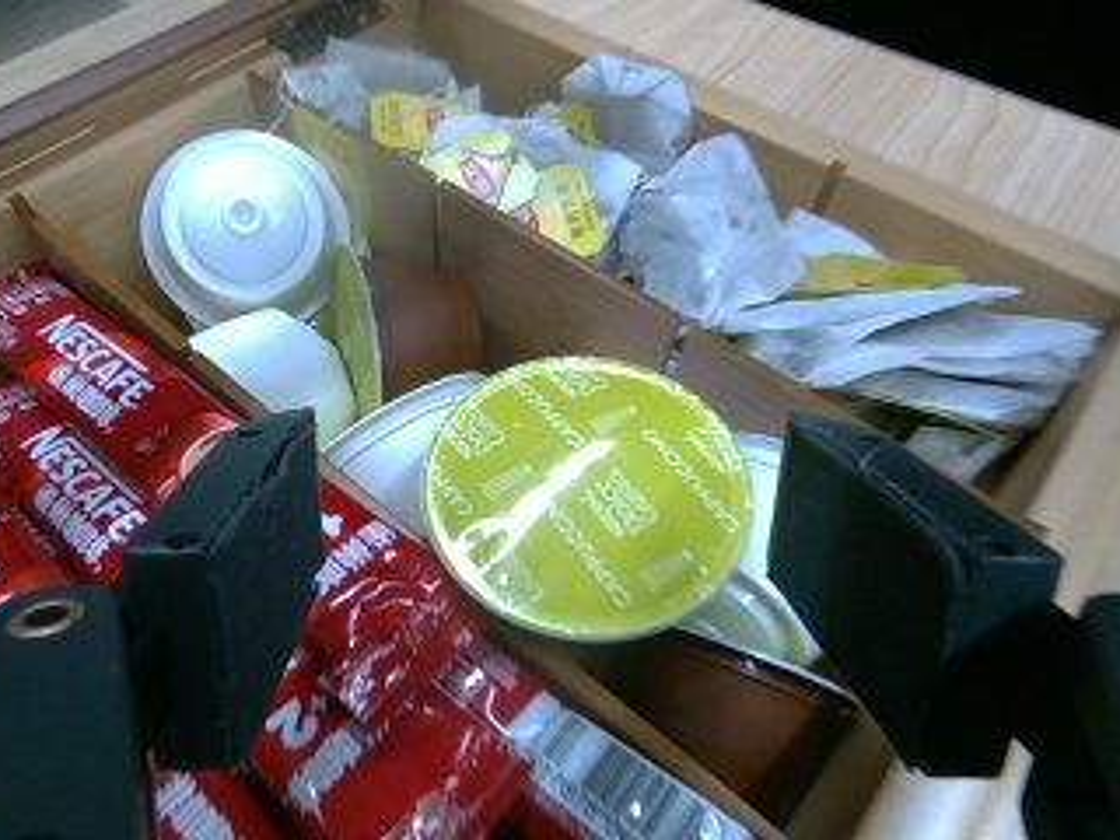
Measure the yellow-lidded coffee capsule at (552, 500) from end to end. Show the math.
Physical size ≈ 5.1 cm
Edge pixels: (425, 500), (750, 500)
Apparent size = 750 - 425 = 325 px
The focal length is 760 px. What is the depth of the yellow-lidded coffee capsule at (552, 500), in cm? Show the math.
Depth = focal length * physical size / apparent size = 760 * 5.1 / 325 = 11.9 cm
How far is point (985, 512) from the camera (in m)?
0.067
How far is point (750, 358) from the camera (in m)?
0.148
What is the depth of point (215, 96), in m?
0.199
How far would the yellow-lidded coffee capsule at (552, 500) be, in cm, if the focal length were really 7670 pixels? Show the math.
Depth = focal length * physical size / apparent size = 7670 * 5.1 / 325 = 120.4 cm
